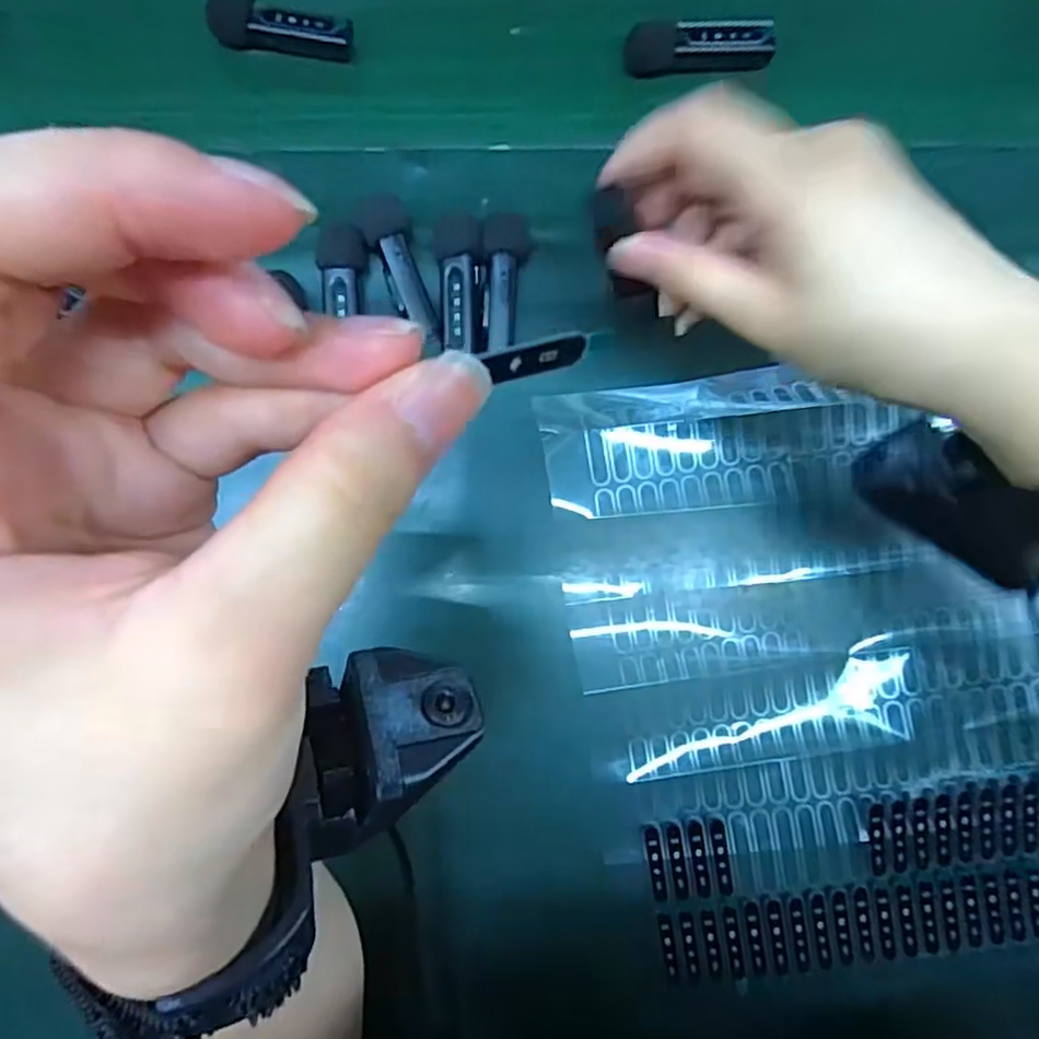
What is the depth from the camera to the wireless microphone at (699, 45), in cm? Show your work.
Opposite edges: (622, 50), (775, 48)
Physical size across the view ≈ 6.8 cm
Size in pixels = √((775 − 622)² + (50 − 48)²) = 153 px
Focal length ≈ 710 px
Depth = focal length × physical size ÷ size in pixels = 710 × 6.8 ÷ 153 = 31.6 cm
